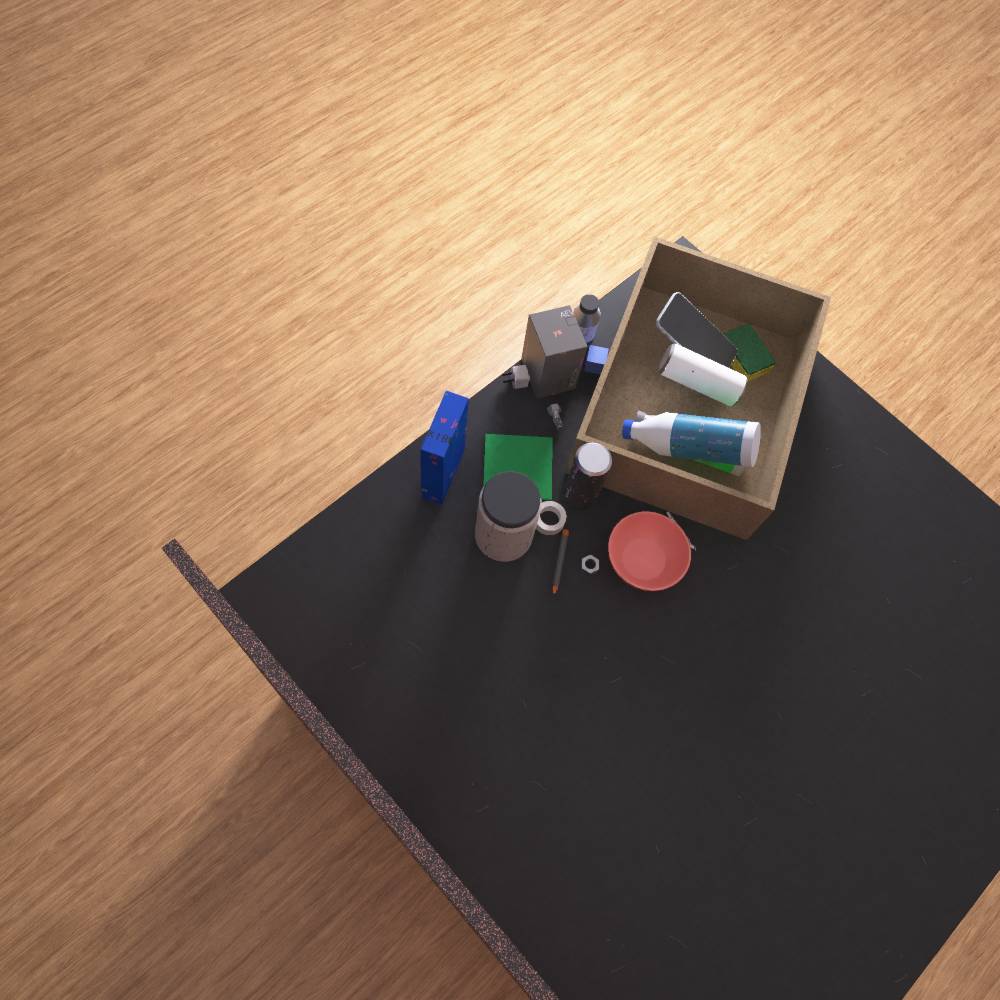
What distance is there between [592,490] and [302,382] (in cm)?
123.3

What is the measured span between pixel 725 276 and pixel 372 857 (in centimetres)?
135.5

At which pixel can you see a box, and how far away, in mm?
(553, 351), 1342 mm

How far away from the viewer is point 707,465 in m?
1.424

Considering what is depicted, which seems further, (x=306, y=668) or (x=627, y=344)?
(x=627, y=344)

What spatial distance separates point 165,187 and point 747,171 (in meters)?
1.717

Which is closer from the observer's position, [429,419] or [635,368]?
[635,368]

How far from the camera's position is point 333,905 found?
6.026 ft

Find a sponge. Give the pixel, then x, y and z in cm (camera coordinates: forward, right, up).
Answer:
(750,353), at (147.6, 41.5, 24.3)

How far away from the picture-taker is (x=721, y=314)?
5.061 feet

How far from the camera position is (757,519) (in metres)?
1.311

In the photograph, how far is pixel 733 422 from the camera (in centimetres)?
129.4

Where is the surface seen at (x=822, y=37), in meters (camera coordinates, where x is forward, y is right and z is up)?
(2.971, 1.075, 1.542)

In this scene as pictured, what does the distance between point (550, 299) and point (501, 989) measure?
169.2cm

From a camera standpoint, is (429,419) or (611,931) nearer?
(611,931)

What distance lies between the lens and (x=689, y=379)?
140.0 centimetres

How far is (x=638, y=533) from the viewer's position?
4.466ft

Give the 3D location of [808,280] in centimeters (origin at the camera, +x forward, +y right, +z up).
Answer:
(256.4, 88.8, 63.2)

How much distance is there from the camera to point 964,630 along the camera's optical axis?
134.7cm
